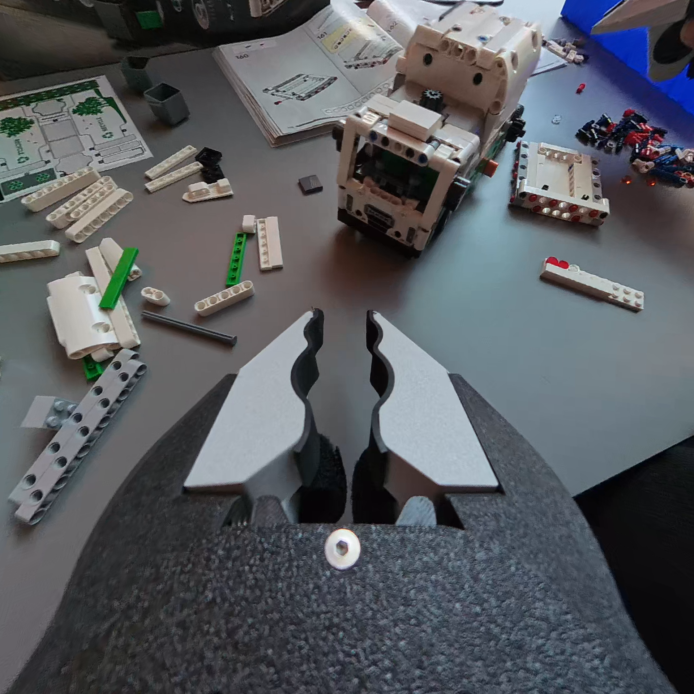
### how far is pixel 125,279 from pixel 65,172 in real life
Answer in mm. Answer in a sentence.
The real-world distance between pixel 65,172 and pixel 125,279 is approximately 137 millimetres.

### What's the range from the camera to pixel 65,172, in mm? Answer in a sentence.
Pixel 65,172 has a depth from the camera of 236 millimetres.

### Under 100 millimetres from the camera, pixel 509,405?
nope

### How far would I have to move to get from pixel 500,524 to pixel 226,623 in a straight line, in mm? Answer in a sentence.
The vector from pixel 500,524 to pixel 226,623 has a length of 50 millimetres.

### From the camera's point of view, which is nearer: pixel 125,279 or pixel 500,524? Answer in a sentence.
From the camera's viewpoint, the closer of pixel 125,279 and pixel 500,524 is pixel 500,524.

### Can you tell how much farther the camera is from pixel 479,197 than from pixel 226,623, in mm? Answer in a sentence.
The front-to-back separation from pixel 226,623 back to pixel 479,197 is 210 millimetres.

